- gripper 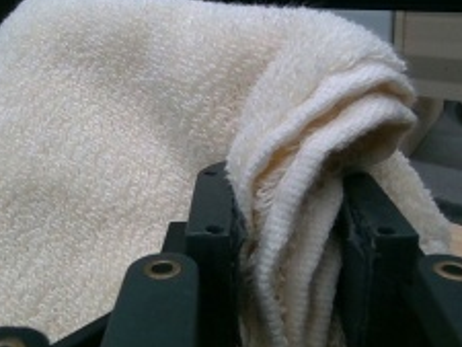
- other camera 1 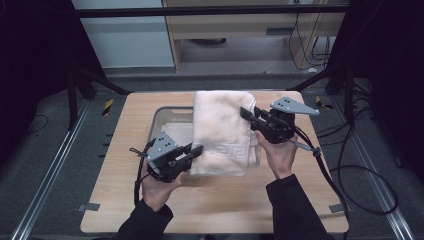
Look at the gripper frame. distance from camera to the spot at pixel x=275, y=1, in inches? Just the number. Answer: 49.8
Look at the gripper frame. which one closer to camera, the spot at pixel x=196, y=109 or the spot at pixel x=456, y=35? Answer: spot at pixel x=196, y=109
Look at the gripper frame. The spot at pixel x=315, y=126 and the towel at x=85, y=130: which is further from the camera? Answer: towel at x=85, y=130
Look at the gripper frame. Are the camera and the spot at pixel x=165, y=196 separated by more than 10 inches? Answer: No.
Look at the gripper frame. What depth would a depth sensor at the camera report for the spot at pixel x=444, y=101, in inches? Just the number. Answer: 78.0
